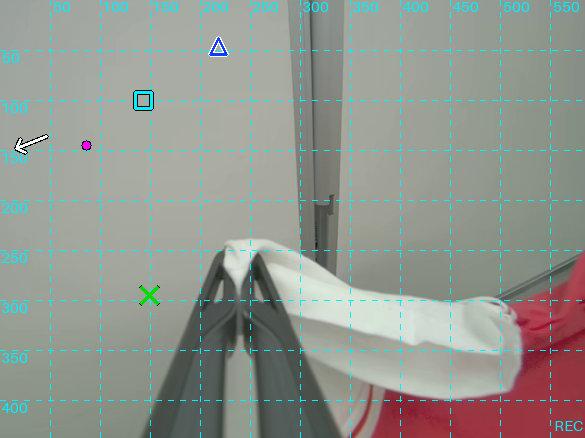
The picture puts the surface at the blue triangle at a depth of 300 millimeters.
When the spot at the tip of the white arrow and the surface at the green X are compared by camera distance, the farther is the surface at the green X.
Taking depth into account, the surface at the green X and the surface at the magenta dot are 196 millimeters apart.
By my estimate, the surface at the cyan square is 285 millimeters from the camera.
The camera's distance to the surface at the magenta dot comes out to 277 millimeters.
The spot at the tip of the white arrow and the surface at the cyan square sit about 119 millimeters from each other.
